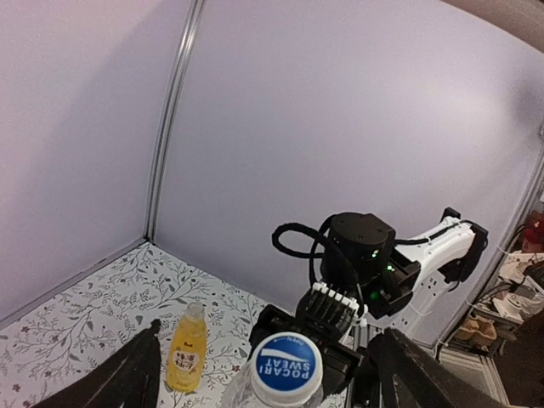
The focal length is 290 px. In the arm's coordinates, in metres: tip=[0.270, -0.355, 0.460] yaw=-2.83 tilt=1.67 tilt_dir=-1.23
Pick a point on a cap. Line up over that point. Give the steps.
Cap: at (286, 360)
Spot straight below the gripper: (253, 380)
Gap right in the image ≈ 0.012 m
Gap up in the image ≈ 0.008 m
Image right, in the arm's axes = (cos(yaw), sin(yaw)) = (cos(-2.83), sin(-2.83)) = (-0.952, -0.307)
Image up, in the arm's axes = (-sin(yaw), cos(yaw)) = (0.307, -0.952)
Move = gap right · image right + gap up · image up = 0.012 · (-0.952, -0.307) + 0.008 · (0.307, -0.952) = (-0.009, -0.011) m
New position = tip + move = (0.270, -0.355) + (-0.009, -0.011) = (0.261, -0.366) m
Length of the move = √((-0.009)² + (-0.011)²) = 0.014 m
Lined up to begin with (within 0.02 m)? 0.014 < 0.02, so yes
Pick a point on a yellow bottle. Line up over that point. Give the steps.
Yellow bottle: at (188, 348)
Spot straight below the gripper: (253, 380)
Gap right in the image ≈ -0.041 m
Gap up in the image ≈ 0.237 m
Image right, in the arm's axes = (cos(yaw), sin(yaw)) = (cos(-2.83), sin(-2.83)) = (-0.952, -0.307)
Image up, in the arm's axes = (-sin(yaw), cos(yaw)) = (0.307, -0.952)
Move = gap right · image right + gap up · image up = -0.041 · (-0.952, -0.307) + 0.237 · (0.307, -0.952) = (0.112, -0.213) m
New position = tip + move = (0.270, -0.355) + (0.112, -0.213) = (0.382, -0.568) m
Length of the move = √(0.112² + (-0.213)²) = 0.241 m
Lined up to begin with (within 0.02 m)? 0.241 ≥ 0.02, so no
